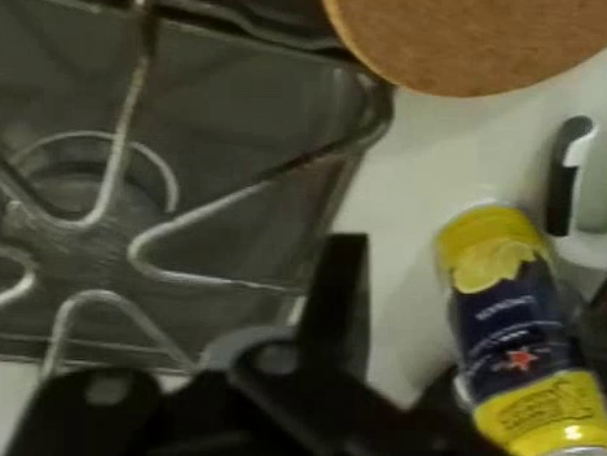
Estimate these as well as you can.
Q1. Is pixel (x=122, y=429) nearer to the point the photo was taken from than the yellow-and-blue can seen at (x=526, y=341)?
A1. Yep

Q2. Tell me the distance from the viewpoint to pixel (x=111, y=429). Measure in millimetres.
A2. Approx. 106 millimetres

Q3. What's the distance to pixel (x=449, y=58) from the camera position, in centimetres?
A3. Approx. 35.4 centimetres

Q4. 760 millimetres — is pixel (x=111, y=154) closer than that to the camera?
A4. Yep

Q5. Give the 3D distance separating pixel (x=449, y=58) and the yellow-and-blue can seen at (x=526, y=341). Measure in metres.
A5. Approx. 0.126 metres

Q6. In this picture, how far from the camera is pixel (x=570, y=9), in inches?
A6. Approx. 14.2 inches

